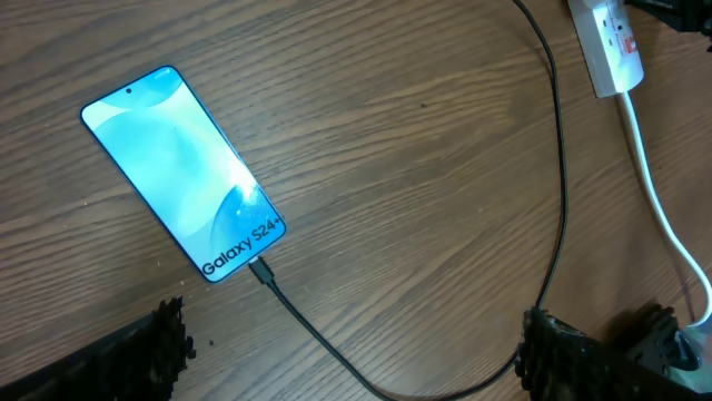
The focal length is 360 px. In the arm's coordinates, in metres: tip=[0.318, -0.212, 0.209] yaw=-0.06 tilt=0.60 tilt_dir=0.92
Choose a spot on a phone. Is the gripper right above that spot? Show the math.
Phone: at (184, 173)
Where the gripper would land: (262, 249)
Gap right in the picture ≈ -0.060 m
Gap up in the picture ≈ 0.059 m
Picture right, in the arm's axes = (cos(yaw), sin(yaw)) = (cos(-0.06), sin(-0.06)) = (0.998, -0.060)
Picture up, in the arm's axes = (-sin(yaw), cos(yaw)) = (0.060, 0.998)
Move = gap right × picture right + gap up × picture up = -0.060 × (0.998, -0.060) + 0.059 × (0.060, 0.998) = (-0.056, 0.062) m
New position = tip + move = (0.318, -0.212) + (-0.056, 0.062) = (0.262, -0.150) m
Distance to move = √((-0.056)² + 0.062²) = 0.084 m
Lined up (within 0.02 m)? 0.084 ≥ 0.02, so no
